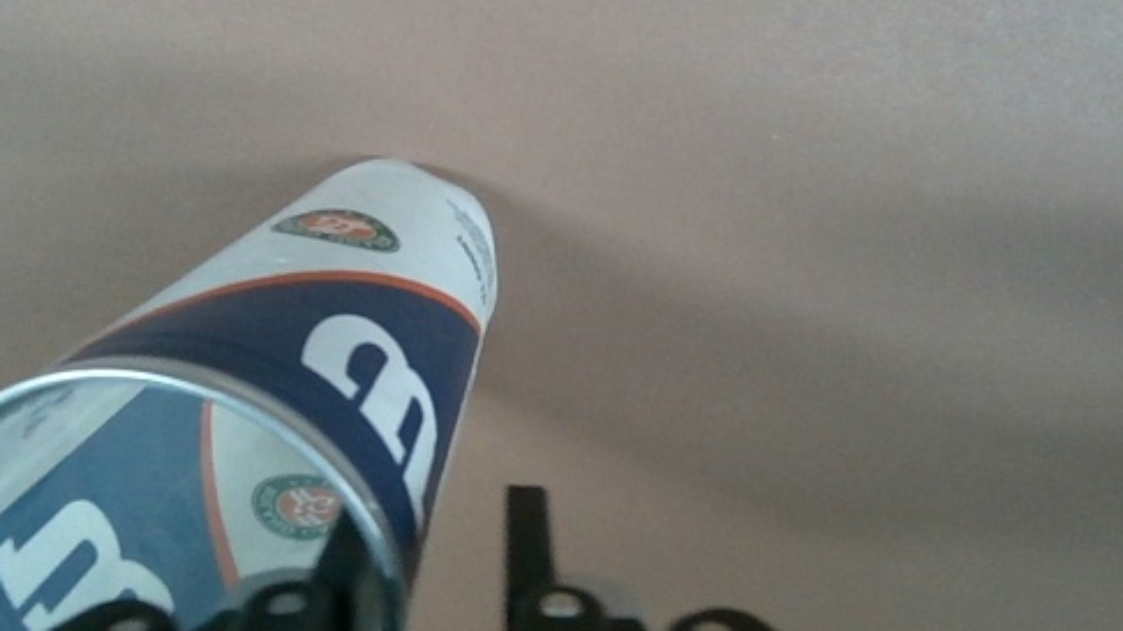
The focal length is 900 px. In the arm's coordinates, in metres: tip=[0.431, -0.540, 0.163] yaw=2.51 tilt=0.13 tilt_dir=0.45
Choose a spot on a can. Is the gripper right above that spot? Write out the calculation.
Can: at (179, 465)
Going straight down, the gripper lands at: (500, 313)
Gap right in the image ~ -0.056 m
Gap up in the image ~ 0.012 m, ignoring height (the point only appears below the landing spot because of the viewpoint)
Image right, in the arm's axes = (cos(yaw), sin(yaw)) = (cos(2.51), sin(2.51)) = (-0.807, 0.590)
Image up, in the arm's axes = (-sin(yaw), cos(yaw)) = (-0.590, -0.807)
Move = gap right * image right + gap up * image up = -0.056 * (-0.807, 0.590) + 0.012 * (-0.590, -0.807) = (0.038, -0.043) m
Goal = tip + move = (0.431, -0.540) + (0.038, -0.043) = (0.469, -0.583) m
Length of the move = sqrt(0.038**2 + (-0.043)**2) = 0.057 m
Lined up (within 0.02 m)? 0.057 >= 0.02, so no
